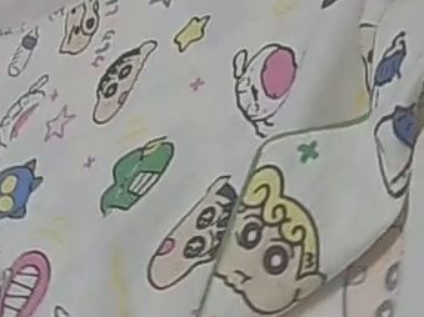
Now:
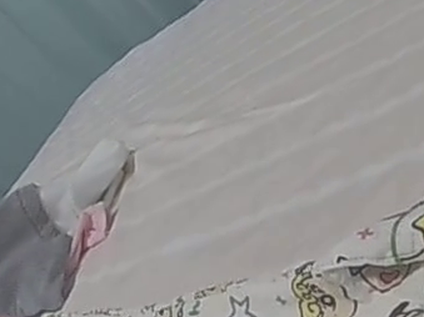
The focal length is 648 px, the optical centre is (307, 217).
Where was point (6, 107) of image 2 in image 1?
out of view
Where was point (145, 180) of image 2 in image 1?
out of view
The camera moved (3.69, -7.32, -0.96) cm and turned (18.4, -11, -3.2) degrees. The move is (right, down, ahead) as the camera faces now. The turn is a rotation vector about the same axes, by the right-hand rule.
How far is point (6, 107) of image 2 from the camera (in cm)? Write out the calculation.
Same point in image 1: out of view, so can't triangulate
Estimated depth ≈ 226.2 cm
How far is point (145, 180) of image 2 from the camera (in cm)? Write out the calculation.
Same point in image 1: out of view, so can't triangulate
Estimated depth ≈ 75.3 cm
